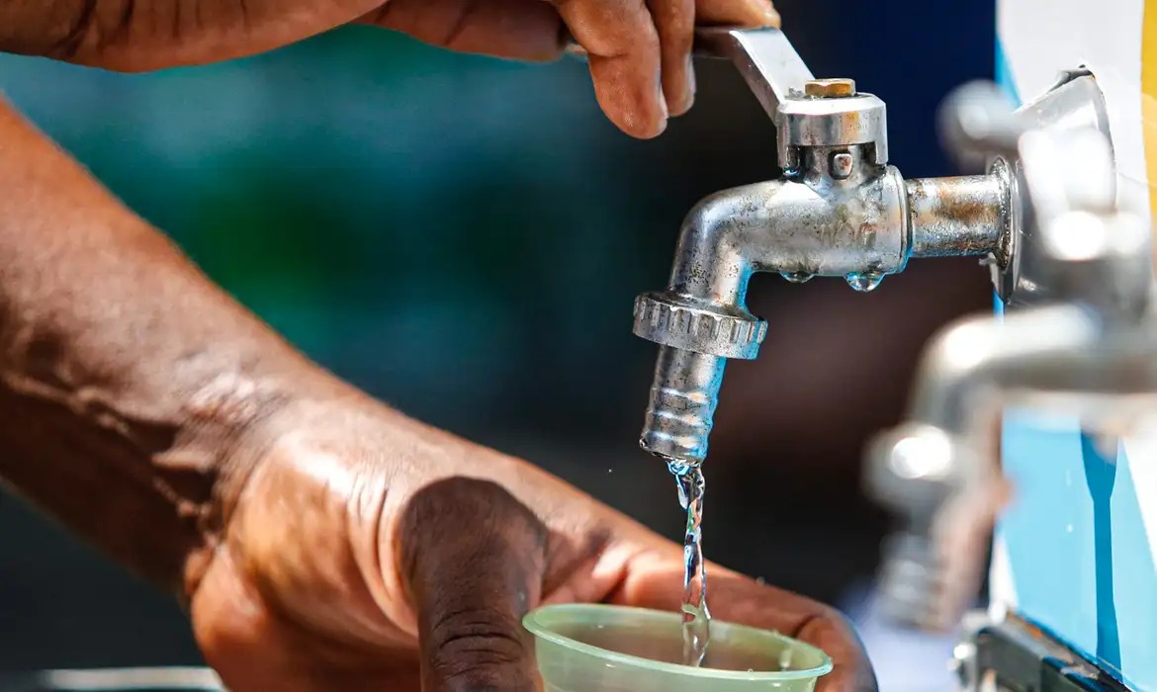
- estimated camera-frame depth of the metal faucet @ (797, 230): 19.7 in
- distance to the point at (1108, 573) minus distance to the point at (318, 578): -4.2 in
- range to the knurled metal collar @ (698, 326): 19.5 in
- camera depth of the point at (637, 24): 23.1 in
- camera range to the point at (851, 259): 19.7 in
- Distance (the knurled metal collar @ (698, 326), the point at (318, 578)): 8.2 in
